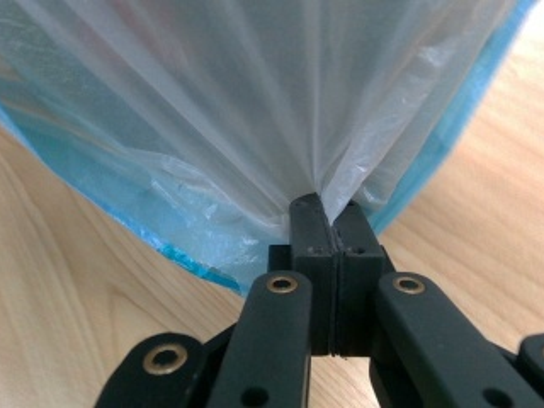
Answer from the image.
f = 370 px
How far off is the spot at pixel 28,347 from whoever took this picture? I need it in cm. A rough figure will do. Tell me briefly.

The spot at pixel 28,347 sits 15 cm from the camera.

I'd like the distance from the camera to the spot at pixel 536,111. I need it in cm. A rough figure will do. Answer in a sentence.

Measured from the camera, the spot at pixel 536,111 is 22 cm away.

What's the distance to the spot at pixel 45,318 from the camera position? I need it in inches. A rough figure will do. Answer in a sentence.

Measured from the camera, the spot at pixel 45,318 is 6 in away.

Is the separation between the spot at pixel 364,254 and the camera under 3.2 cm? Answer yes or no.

No.

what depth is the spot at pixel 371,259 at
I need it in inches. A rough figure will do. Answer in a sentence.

The estimated depth of the spot at pixel 371,259 from the camera is 3 in.

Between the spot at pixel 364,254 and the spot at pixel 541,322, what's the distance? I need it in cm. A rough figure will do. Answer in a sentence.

The vector from the spot at pixel 364,254 to the spot at pixel 541,322 has a length of 11 cm.

